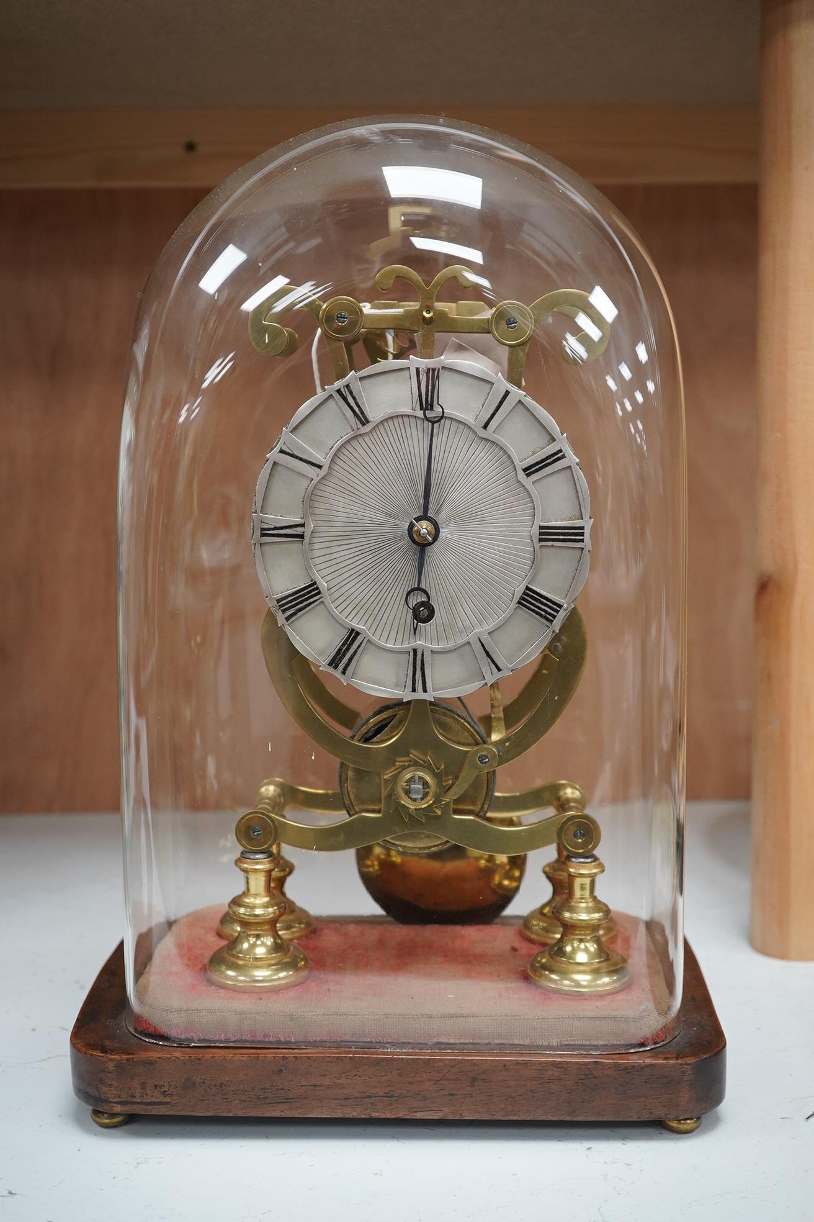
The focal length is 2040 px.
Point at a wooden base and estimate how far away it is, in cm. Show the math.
Position in the image: (393, 1075)
Opposite edges: (71, 1066), (720, 1080)
Size in the image = sqrt((720 - 71)^2 + (1080 - 1066)^2) = 649 px
Real size: about 26.1 cm
Distance = focal length * real size / size in the image = 2040 * 26.1 / 649 = 82.0 cm
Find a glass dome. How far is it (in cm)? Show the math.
Position in the image: (404, 609)
Opposite edges: (404, 117), (404, 1041)
Size in the image = 1041 - 117 = 924 px
Real size: about 39.6 cm
Distance = focal length * real size / size in the image = 2040 * 39.6 / 924 = 87.4 cm
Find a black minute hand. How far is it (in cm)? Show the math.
Position in the image: (432, 420)
Opposite edges: (415, 626), (432, 369)
Size in the image = sqrt((432 - 415)^2 + (626 - 369)^2) = 258 px
Real size: about 10.6 cm
Distance = focal length * real size / size in the image = 2040 * 10.6 / 258 = 83.8 cm
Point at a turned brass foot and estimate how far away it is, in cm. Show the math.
Position in the image: (580, 921)
Opposite edges: (580, 815), (580, 992)
Size in the image = 992 - 815 = 177 px
Real size: about 7.5 cm
Distance = focal length * real size / size in the image = 2040 * 7.5 / 177 = 86.4 cm
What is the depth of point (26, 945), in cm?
105.3
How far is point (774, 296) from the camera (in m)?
1.045
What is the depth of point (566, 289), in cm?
86.6
